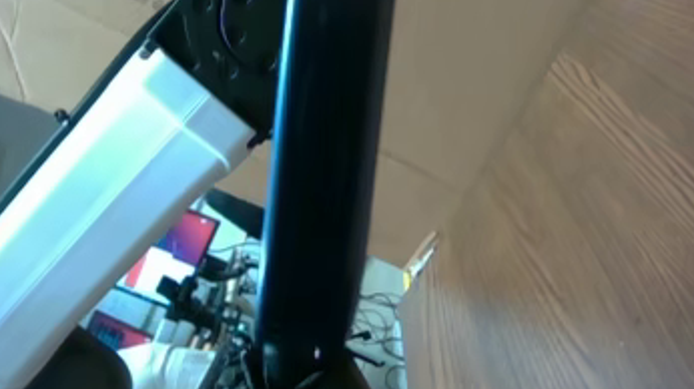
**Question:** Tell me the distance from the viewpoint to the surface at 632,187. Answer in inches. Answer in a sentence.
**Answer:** The z-distance from the camera to the surface at 632,187 is 21.9in.

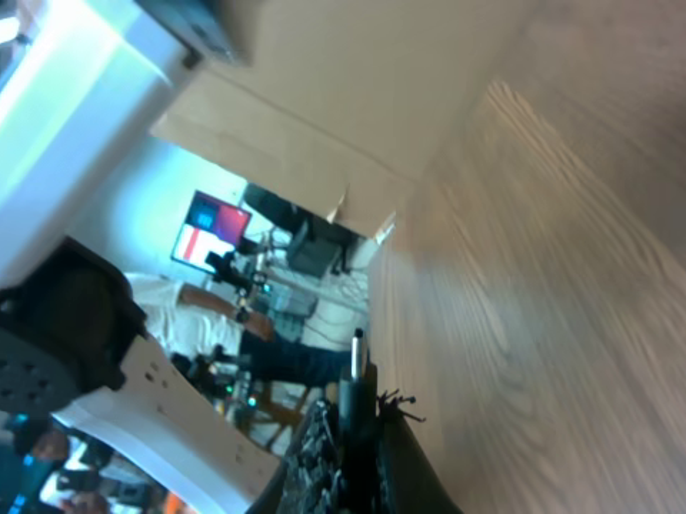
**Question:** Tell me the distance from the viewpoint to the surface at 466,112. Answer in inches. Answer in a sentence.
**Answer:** The z-distance from the camera to the surface at 466,112 is 28.7in.

